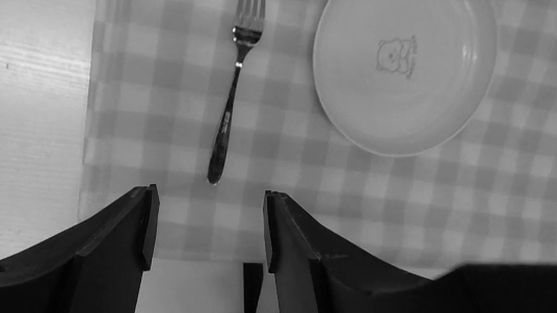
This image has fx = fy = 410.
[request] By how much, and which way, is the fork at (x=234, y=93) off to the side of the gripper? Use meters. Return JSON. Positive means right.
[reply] {"right_m": 0.013}
